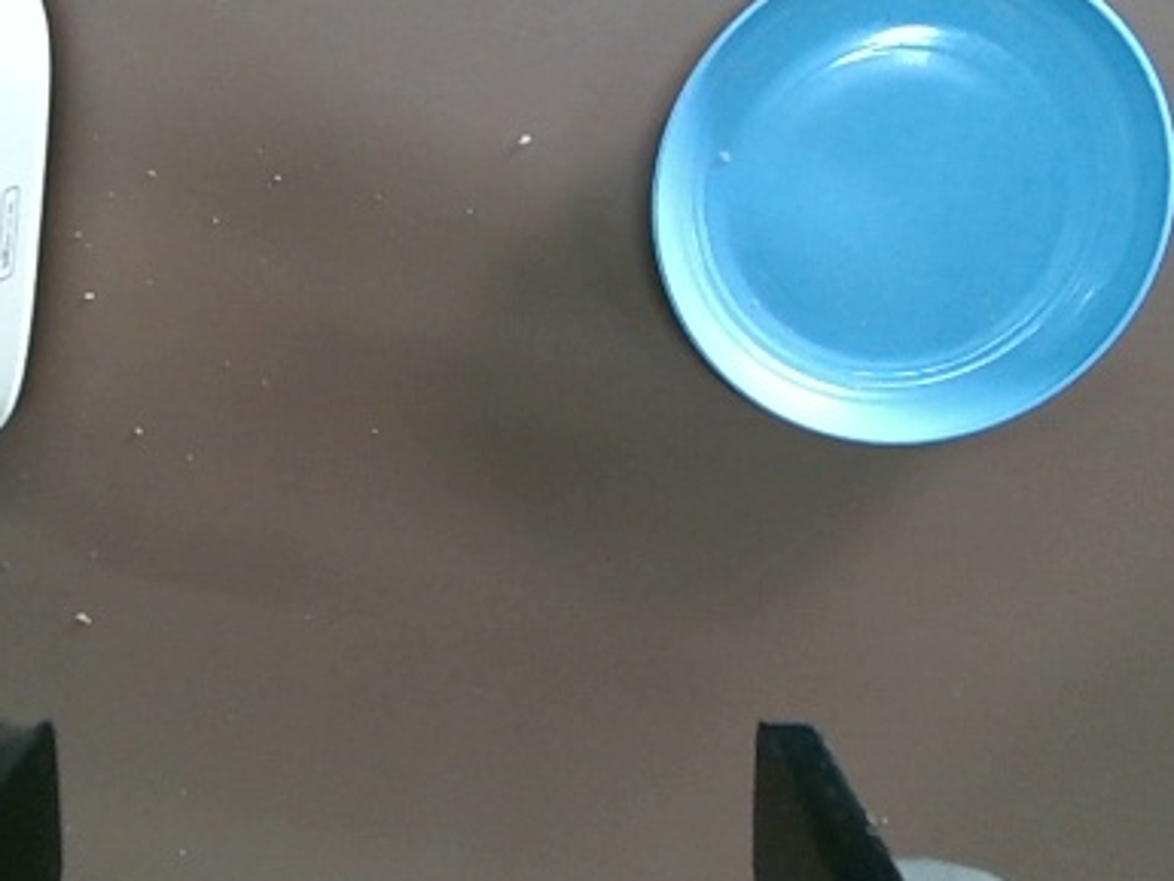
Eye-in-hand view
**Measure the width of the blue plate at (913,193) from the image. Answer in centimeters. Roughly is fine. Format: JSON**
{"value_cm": 20}

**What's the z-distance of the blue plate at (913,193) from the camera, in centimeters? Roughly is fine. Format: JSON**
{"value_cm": 47}

